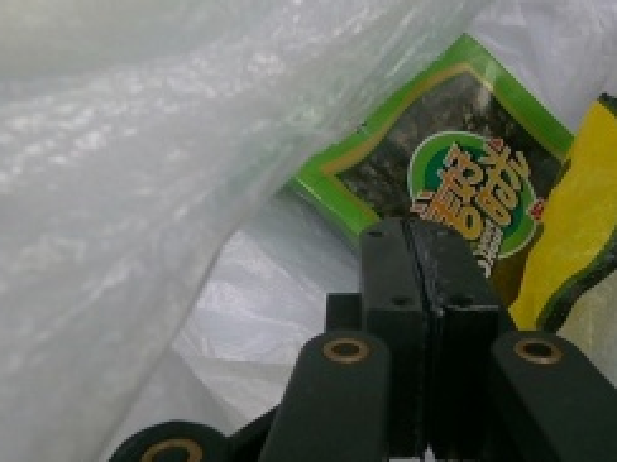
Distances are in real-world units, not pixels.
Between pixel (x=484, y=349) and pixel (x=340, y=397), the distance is 0.028 metres.
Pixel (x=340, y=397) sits 0.066 metres from the camera.
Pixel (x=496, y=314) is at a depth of 0.081 metres.
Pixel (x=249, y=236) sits 0.188 metres from the camera.
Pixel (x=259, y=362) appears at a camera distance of 0.169 metres.
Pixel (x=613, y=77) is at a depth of 0.259 metres.
